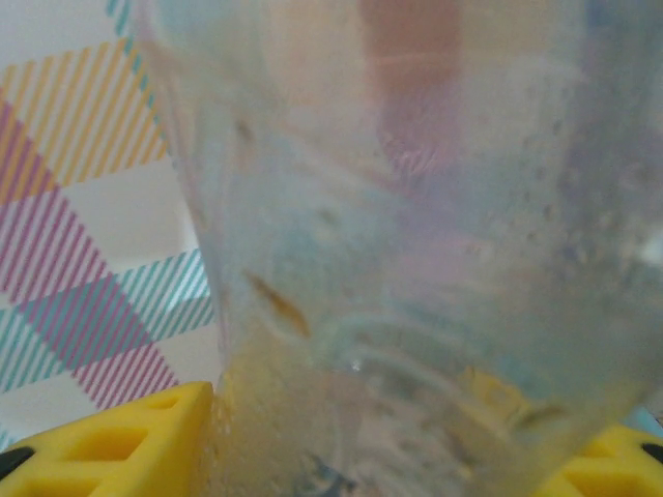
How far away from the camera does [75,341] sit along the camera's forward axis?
388 mm

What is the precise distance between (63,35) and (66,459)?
1.015 ft

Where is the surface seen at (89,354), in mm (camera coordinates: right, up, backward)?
(-235, -104, -400)

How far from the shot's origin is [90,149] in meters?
0.31

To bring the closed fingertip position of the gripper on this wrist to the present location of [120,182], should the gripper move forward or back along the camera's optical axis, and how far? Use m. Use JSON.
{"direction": "forward", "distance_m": 0.238}

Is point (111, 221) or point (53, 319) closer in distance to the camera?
point (111, 221)

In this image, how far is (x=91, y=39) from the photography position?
0.28 meters

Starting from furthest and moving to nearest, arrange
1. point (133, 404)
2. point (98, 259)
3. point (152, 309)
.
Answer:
point (152, 309), point (98, 259), point (133, 404)

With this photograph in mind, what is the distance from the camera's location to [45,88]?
11.26 inches

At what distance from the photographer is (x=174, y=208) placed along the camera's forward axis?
0.35m

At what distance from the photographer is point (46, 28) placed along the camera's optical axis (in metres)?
0.27

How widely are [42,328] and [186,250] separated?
0.500 feet

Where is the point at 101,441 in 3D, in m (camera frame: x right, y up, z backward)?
(-0.039, -0.033, -0.070)

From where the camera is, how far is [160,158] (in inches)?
12.97

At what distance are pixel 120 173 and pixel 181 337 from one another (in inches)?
7.04

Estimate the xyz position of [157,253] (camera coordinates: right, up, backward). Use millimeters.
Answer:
(-153, -3, -368)

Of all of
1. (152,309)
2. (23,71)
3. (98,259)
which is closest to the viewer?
(23,71)

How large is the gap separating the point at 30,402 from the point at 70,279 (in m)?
0.16

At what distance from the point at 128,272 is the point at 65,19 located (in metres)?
0.20

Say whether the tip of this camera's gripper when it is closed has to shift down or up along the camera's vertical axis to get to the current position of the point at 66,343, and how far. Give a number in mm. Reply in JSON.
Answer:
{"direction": "down", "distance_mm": 54}

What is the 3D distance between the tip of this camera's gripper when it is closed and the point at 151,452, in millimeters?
42

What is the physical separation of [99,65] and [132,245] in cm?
14.6

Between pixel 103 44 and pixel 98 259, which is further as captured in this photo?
pixel 98 259

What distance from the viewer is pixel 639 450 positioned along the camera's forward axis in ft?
0.20

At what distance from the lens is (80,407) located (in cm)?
42.8

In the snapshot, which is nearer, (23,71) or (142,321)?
(23,71)

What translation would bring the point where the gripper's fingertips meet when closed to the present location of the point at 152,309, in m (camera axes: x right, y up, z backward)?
(-0.170, -0.022, -0.301)
